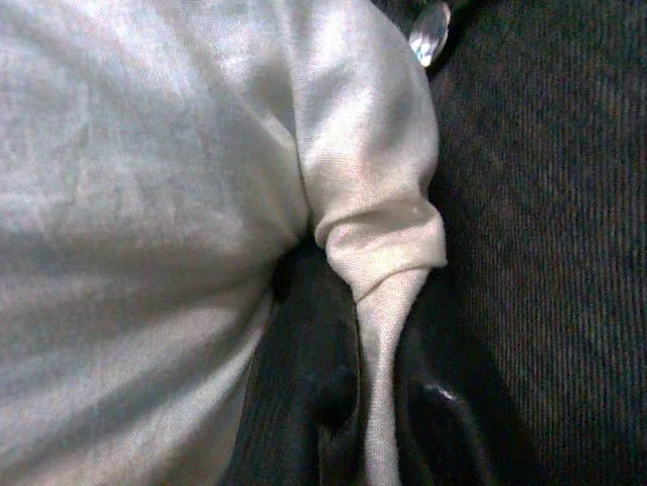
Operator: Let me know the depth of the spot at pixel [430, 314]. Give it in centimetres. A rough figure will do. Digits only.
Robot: 6
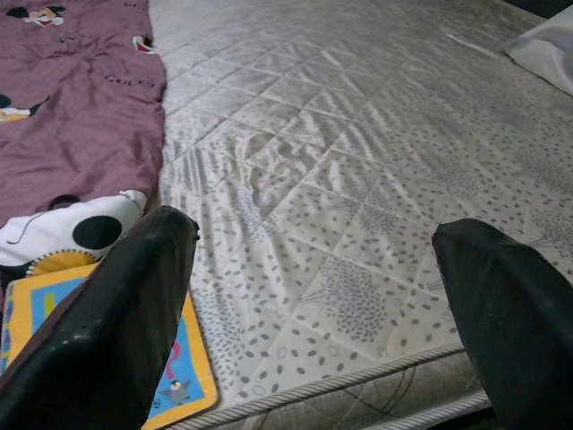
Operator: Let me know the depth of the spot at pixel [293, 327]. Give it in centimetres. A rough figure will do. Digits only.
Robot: 37
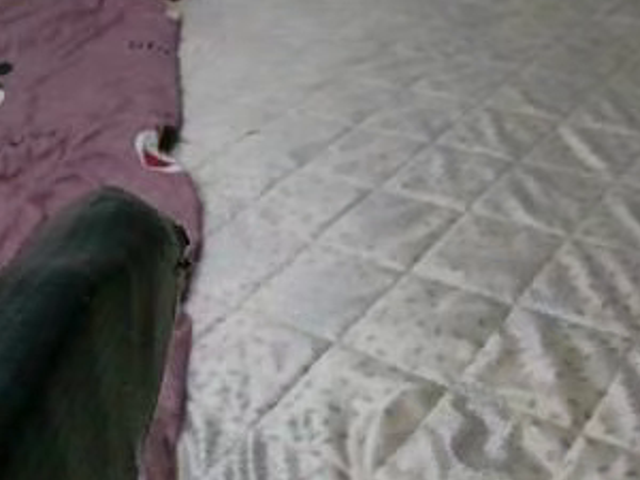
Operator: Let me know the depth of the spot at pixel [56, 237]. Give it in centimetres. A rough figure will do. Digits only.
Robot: 8
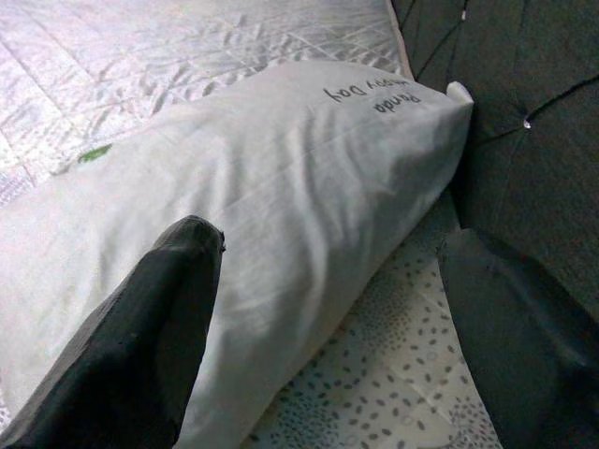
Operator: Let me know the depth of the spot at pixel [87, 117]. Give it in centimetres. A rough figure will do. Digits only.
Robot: 68
